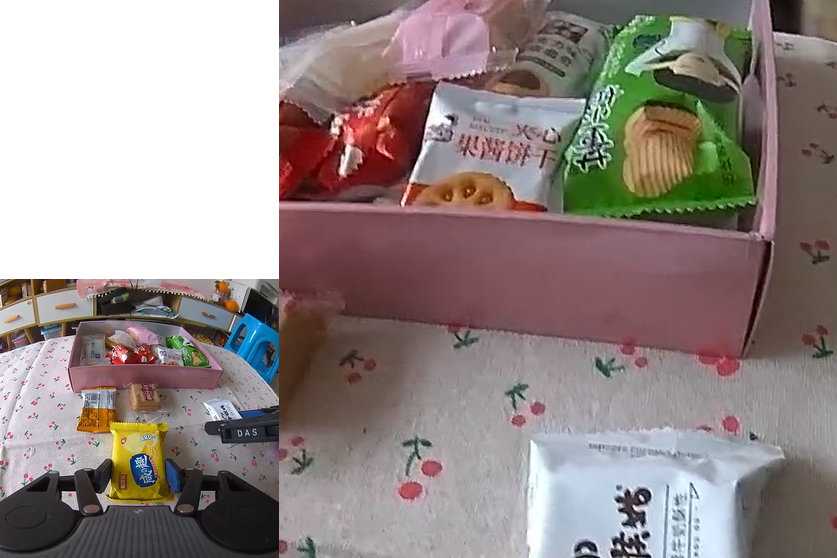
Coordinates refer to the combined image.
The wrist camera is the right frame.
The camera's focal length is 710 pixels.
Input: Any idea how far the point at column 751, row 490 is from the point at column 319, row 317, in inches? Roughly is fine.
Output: about 5 in
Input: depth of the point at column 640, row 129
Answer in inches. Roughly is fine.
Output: about 8 in
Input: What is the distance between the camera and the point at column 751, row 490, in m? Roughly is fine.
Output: about 0.14 m
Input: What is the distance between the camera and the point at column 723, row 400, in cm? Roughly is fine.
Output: about 19 cm
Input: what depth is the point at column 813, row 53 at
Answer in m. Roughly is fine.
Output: about 0.33 m
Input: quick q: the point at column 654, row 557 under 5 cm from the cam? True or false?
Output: false
